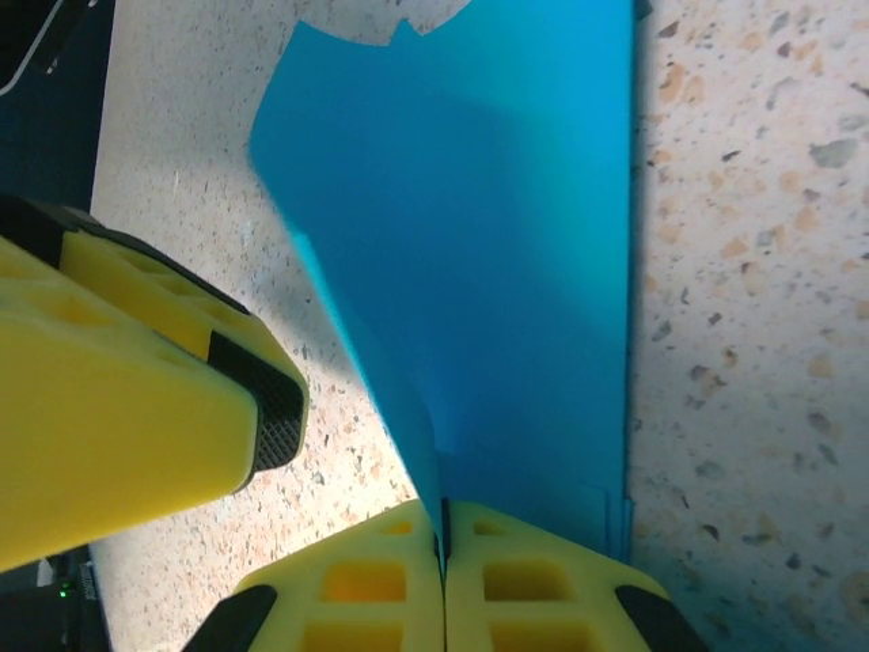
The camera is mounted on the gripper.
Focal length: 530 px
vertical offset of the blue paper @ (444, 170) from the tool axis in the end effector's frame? Up: 5.2 centimeters.
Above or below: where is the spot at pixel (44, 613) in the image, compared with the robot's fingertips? Below.
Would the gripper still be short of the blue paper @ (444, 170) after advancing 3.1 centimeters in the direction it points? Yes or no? Yes.
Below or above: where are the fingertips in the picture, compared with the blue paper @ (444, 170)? Below.
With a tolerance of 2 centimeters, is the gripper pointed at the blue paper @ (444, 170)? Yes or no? No.
